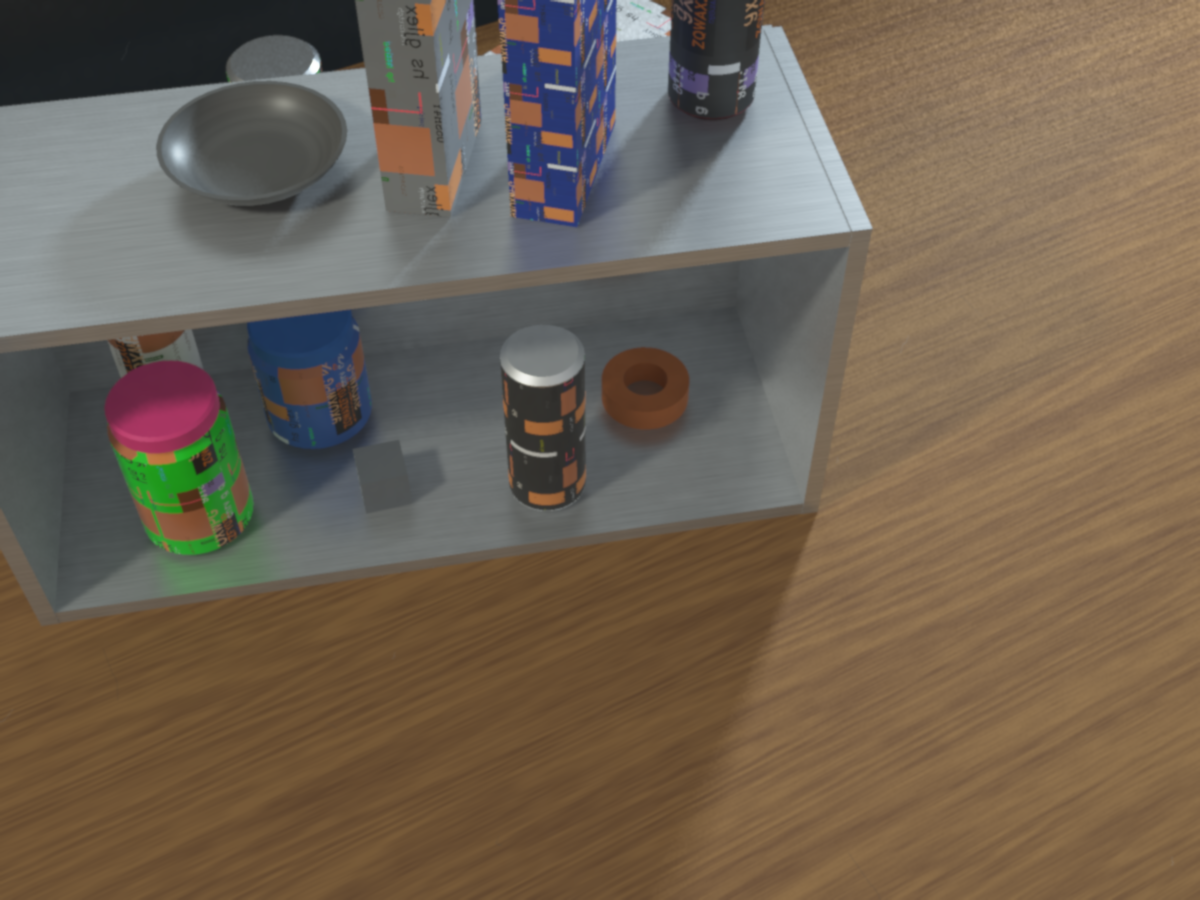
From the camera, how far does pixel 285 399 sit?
3.240 ft

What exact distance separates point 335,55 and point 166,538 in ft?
2.32

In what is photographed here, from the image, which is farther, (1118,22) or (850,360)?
(1118,22)

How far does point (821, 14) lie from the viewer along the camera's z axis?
1395mm

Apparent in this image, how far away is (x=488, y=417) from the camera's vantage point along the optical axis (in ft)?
3.45

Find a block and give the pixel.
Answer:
[382,476]

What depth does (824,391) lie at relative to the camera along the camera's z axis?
0.91m

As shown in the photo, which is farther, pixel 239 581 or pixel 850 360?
pixel 850 360

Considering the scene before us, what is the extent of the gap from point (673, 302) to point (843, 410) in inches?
6.02

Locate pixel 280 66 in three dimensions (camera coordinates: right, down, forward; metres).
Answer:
(-0.253, -0.304, 1.157)

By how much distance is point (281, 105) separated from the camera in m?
0.86

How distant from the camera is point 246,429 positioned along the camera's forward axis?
1.04 metres

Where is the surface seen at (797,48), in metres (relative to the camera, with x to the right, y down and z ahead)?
(0.184, -0.374, 1.360)

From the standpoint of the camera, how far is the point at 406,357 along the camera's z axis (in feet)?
3.58

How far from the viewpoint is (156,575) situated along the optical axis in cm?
96.3

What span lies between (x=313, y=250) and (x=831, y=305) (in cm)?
30.4

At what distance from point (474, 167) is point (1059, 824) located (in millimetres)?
517

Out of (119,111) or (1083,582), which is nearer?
(119,111)
